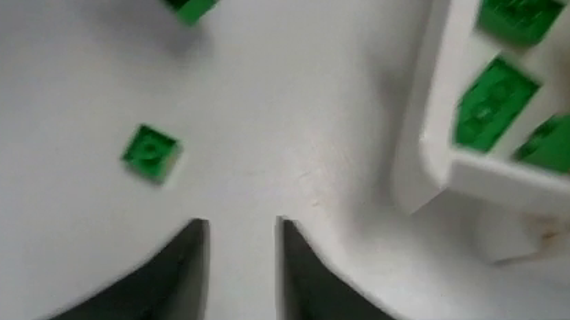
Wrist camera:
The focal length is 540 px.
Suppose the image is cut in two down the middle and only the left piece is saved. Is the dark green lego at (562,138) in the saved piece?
no
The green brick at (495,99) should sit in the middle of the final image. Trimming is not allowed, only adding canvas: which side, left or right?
right
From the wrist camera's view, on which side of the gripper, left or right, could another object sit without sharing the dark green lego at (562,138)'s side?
left
